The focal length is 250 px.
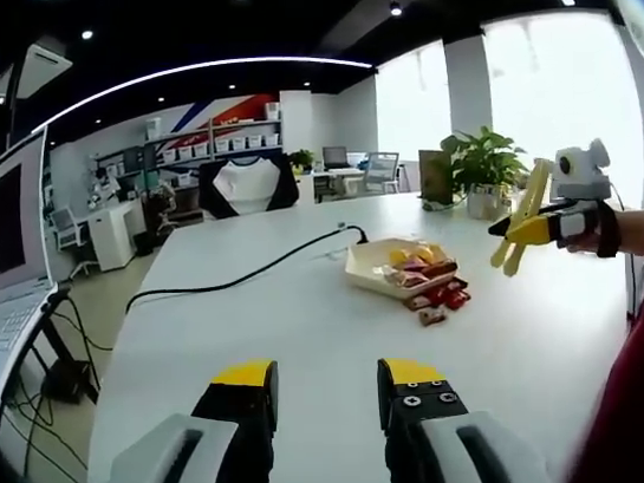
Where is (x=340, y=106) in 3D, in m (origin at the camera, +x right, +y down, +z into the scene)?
(0.386, -2.907, 4.798)

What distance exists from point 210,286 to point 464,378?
44.8 centimetres

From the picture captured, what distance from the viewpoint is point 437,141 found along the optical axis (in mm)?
2774

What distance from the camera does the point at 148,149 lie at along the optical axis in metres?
2.838

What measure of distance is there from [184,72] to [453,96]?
4074mm

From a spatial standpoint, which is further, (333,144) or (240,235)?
(333,144)

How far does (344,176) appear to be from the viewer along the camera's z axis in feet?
9.930

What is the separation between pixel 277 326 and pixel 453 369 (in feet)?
0.779

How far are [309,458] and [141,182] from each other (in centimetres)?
406.4

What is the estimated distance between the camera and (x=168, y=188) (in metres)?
3.431

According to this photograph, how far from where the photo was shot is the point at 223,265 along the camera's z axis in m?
0.544

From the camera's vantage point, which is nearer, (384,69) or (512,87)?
(512,87)

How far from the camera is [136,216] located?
2889 millimetres

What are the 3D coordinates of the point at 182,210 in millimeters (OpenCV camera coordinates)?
(-2536, -577, 4000)

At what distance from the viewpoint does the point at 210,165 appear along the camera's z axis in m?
1.029

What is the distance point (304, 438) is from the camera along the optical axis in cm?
16.9

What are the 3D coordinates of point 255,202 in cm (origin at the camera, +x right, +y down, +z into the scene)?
(-30.1, -17.8, 109.5)

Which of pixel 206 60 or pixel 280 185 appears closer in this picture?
pixel 280 185

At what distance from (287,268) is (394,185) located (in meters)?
2.401

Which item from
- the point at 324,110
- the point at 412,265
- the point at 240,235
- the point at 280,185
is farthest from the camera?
the point at 324,110

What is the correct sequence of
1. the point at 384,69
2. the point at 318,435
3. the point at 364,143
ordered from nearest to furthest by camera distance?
the point at 318,435 < the point at 384,69 < the point at 364,143

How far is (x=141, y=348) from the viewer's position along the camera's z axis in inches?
10.55

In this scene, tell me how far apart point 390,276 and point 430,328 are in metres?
0.108
